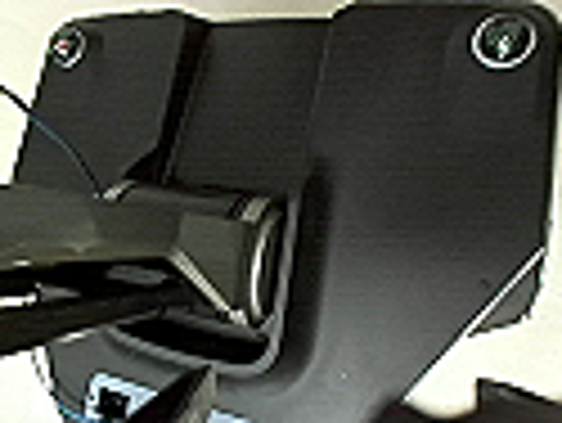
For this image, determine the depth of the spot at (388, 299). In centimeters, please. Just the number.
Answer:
37.4
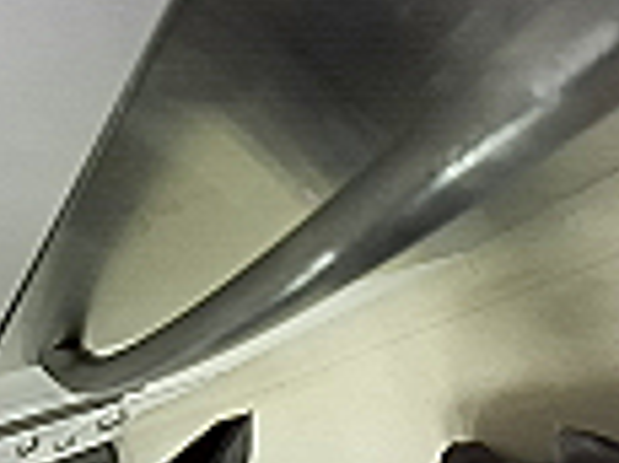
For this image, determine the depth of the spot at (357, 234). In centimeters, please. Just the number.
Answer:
15.0
